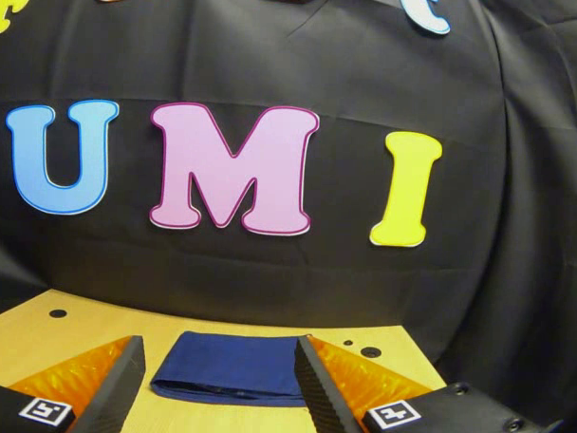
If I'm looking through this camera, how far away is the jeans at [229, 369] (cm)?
52.9
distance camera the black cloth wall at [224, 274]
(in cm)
68.5
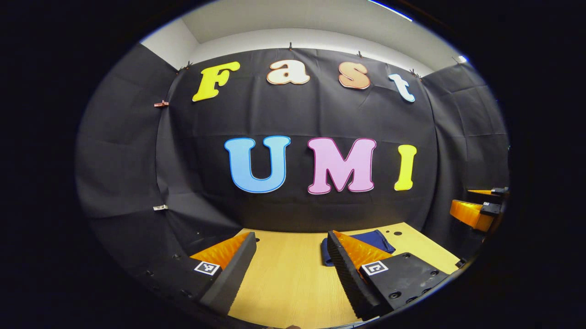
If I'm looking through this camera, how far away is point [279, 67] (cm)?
66.5
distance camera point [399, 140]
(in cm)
65.7
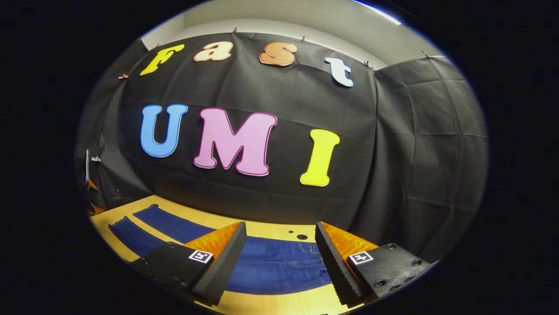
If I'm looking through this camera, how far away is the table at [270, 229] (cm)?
60.4
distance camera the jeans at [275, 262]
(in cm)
34.6
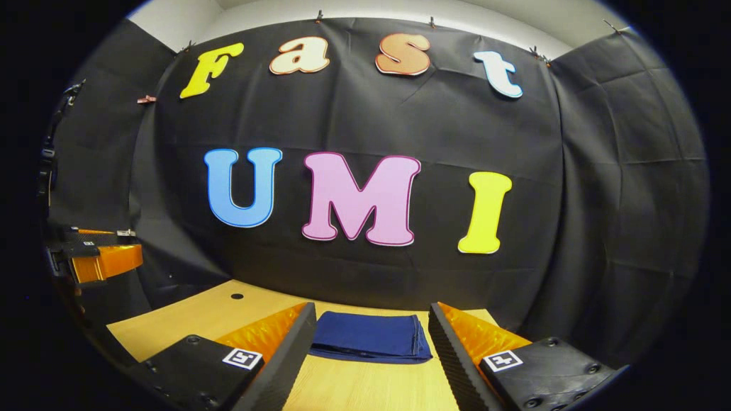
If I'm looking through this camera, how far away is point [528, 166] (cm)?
63.7
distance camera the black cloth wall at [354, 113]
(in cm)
66.7
